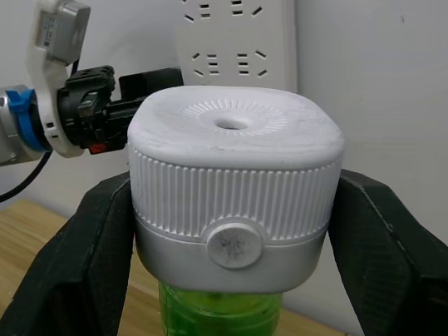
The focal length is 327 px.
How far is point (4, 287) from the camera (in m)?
0.43
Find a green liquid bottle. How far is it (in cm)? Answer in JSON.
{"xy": [220, 317], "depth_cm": 9.1}
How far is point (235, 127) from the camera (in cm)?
9.3
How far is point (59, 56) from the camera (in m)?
0.21
